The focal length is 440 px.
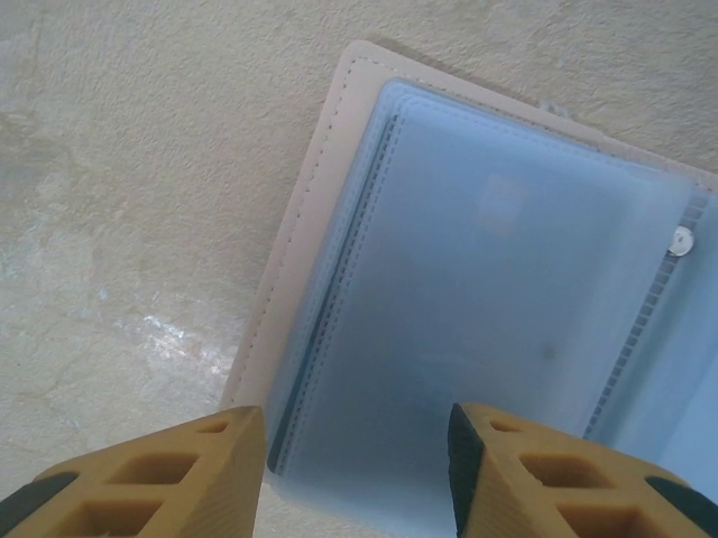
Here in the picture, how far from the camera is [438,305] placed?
9.7 cm

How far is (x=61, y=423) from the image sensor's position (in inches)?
4.79

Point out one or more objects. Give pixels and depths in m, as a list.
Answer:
- snap (679, 238): 0.093 m

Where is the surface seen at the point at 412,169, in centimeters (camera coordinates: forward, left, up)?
(9.4, -1.2, 2.1)

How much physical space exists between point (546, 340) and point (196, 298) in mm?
84

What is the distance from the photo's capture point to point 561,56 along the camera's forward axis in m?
0.096

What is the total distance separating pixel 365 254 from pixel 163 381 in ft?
0.214

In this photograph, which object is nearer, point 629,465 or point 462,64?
point 629,465

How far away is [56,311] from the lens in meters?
0.118

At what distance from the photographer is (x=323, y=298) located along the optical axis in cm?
10.1

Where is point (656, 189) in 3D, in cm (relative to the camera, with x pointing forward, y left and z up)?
(9.1, -6.3, 1.6)

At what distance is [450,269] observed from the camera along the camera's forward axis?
95 millimetres

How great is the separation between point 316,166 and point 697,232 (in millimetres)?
84

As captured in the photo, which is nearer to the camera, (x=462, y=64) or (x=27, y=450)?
(x=462, y=64)

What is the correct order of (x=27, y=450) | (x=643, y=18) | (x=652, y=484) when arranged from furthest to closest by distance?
(x=27, y=450)
(x=643, y=18)
(x=652, y=484)

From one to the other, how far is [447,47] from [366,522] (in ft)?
0.375

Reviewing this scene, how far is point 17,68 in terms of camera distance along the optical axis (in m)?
0.112

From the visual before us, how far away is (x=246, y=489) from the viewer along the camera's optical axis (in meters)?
0.081
